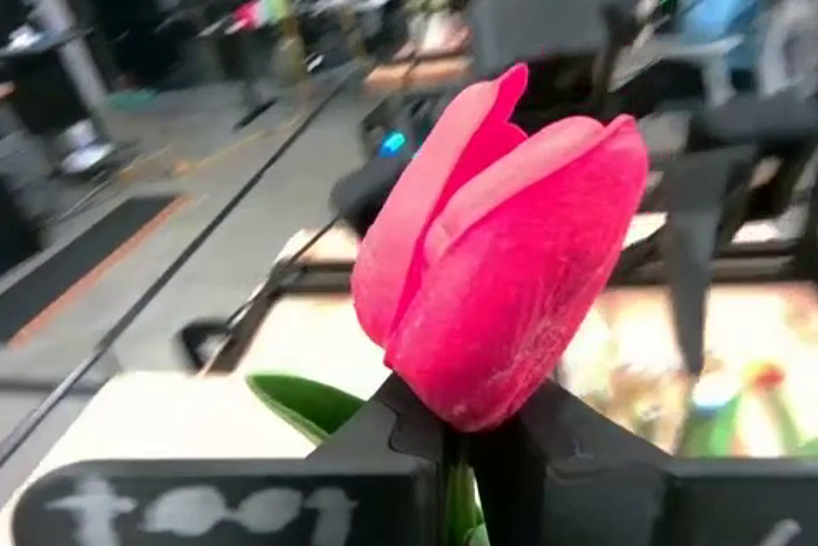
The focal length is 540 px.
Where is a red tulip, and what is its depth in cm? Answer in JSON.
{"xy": [492, 246], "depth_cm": 7.1}
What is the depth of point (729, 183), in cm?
18.9
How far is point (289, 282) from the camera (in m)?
0.825
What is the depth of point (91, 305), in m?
2.518
